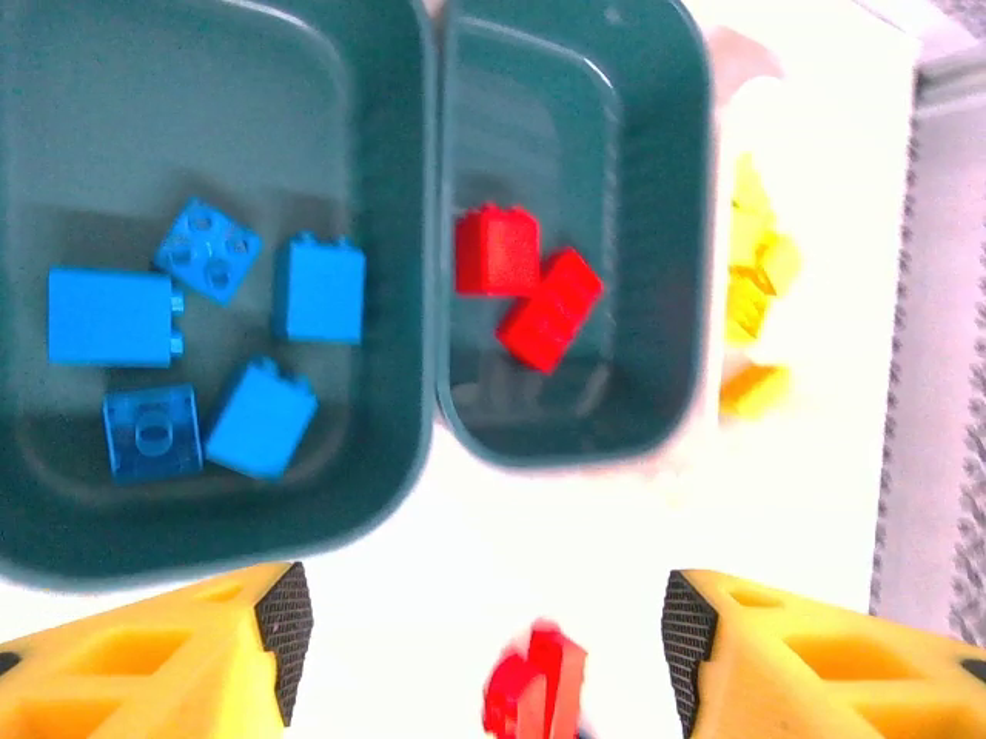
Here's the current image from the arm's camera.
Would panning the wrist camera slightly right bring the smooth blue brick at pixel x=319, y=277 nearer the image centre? no
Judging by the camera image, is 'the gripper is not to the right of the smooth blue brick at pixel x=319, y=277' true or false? false
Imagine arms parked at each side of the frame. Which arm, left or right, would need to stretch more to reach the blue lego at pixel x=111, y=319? right
